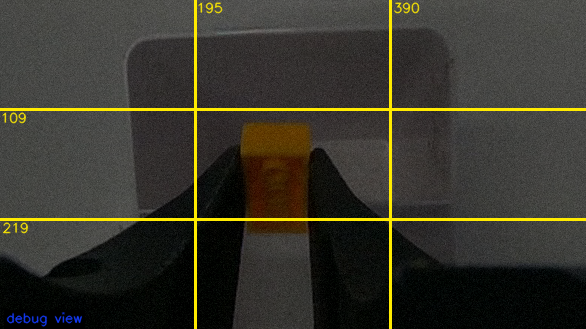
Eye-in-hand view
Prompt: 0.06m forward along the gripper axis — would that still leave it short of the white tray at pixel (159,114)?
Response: nope

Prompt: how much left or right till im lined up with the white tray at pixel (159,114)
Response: left 0.040m

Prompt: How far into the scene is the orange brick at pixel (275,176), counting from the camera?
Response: 0.120m

